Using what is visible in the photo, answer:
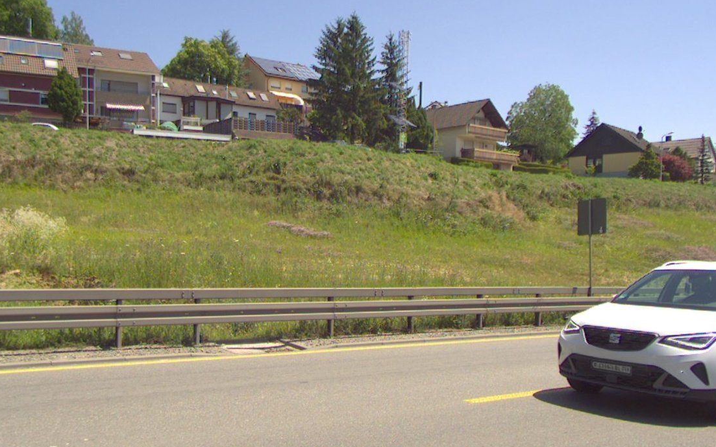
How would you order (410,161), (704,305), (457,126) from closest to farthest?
(704,305) < (410,161) < (457,126)

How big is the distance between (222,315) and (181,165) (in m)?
34.5

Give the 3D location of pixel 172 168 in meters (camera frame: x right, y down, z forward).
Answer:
(-12.40, -3.58, 41.73)

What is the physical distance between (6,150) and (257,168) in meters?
15.9

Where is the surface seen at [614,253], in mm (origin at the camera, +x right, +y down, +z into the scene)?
(14429, 1754, 39203)

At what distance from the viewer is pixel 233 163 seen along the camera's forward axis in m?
43.7

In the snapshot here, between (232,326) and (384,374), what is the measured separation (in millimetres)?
5212

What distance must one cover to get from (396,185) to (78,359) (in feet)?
119

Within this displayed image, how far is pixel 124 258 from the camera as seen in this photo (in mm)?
13895

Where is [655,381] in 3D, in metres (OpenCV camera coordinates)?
(3.59, 1.87, 8.39)

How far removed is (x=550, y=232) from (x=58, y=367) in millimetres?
40340

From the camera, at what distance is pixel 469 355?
9915 mm

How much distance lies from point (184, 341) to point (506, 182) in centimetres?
4838

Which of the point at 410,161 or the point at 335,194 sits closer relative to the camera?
the point at 335,194

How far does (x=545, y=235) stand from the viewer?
4330 cm

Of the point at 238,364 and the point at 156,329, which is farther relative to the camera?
the point at 156,329

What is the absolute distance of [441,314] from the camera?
46.2ft

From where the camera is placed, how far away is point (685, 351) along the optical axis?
23.4 ft

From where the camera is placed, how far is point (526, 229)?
43.0 m

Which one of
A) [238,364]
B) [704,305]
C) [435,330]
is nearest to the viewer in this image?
[704,305]

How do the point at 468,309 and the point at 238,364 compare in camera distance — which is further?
the point at 468,309

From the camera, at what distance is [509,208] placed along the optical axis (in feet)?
160

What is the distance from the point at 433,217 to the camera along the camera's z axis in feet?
135
